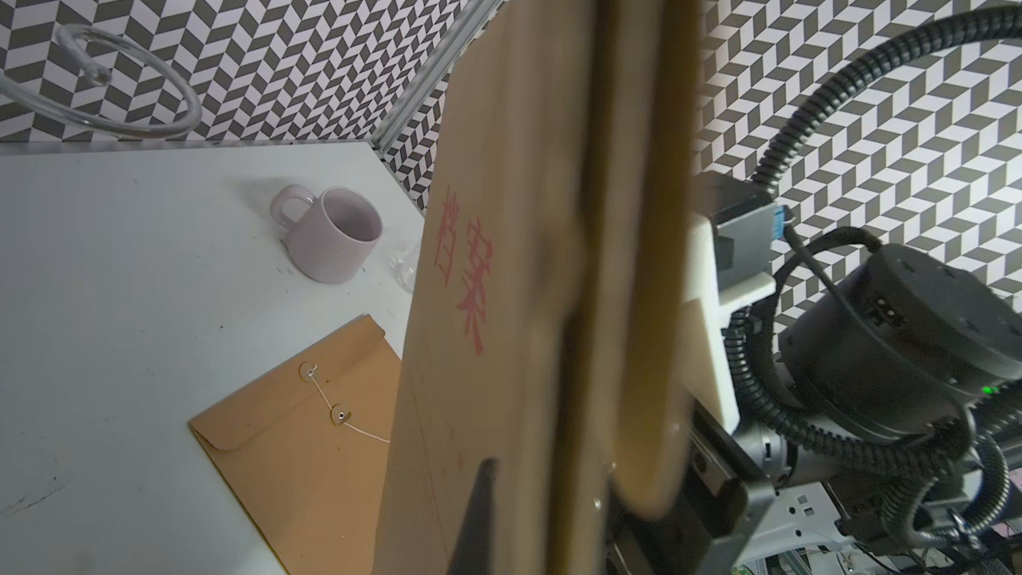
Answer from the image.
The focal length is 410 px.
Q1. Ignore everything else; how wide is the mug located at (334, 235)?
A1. 15 centimetres

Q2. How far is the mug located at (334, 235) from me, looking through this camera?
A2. 52 centimetres

